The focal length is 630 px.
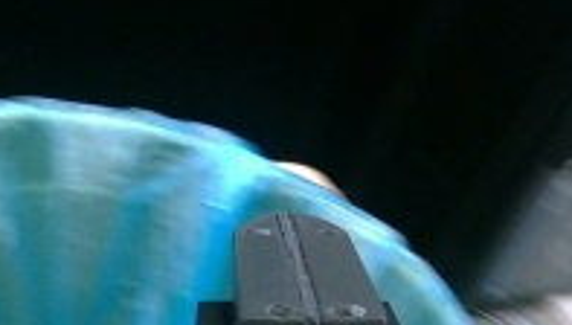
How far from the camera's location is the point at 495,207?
4.846ft

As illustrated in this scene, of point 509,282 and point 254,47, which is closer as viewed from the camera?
point 254,47

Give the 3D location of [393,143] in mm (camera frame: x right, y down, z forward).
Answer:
(259, -42, 1586)

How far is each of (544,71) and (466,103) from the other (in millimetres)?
177

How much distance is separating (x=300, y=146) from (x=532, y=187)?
0.538 m

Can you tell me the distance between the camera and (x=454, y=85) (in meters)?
1.479

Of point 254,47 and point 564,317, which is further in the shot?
point 564,317

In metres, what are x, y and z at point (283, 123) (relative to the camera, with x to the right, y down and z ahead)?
(-0.010, -0.089, 1.514)

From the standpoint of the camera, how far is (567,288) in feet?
6.544

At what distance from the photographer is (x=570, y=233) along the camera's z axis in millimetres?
1801

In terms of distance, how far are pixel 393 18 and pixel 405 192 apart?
41.3cm

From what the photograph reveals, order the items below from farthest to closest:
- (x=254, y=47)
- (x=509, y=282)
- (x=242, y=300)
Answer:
(x=509, y=282)
(x=254, y=47)
(x=242, y=300)

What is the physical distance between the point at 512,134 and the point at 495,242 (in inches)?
10.47

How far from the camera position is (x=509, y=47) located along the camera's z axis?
54.95 inches

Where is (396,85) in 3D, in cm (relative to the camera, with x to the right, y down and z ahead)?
(26.0, -18.0, 156.3)

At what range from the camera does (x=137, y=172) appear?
23.1 centimetres

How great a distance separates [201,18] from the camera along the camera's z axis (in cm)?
127.0

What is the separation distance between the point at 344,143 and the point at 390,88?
0.613 ft

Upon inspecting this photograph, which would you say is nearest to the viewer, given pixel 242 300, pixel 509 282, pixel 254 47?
pixel 242 300

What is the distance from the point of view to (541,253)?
1802 millimetres

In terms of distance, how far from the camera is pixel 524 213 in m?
1.514

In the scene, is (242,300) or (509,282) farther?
(509,282)

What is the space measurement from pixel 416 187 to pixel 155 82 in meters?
0.681
